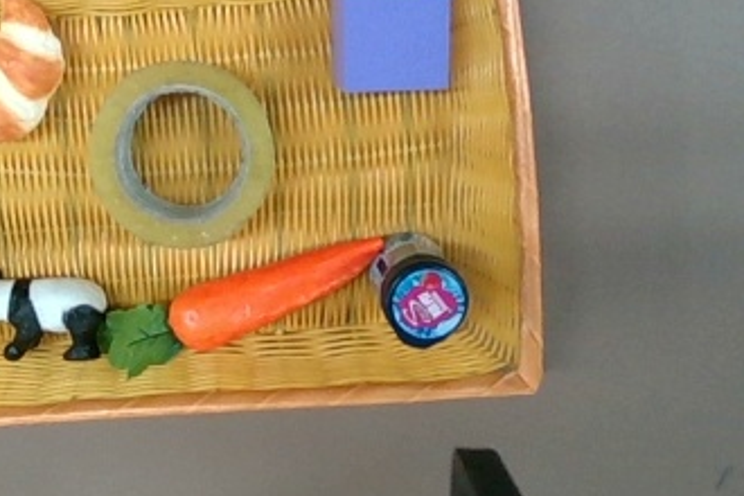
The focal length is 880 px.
**Question:** If the picture stays fixed, which way must the frame move to put the tape in the centre, right or left?
**Answer:** left

**Question:** If a hook dragged the tape horizontally until it lined up with the picture's centre, would it move left or right?
**Answer:** right

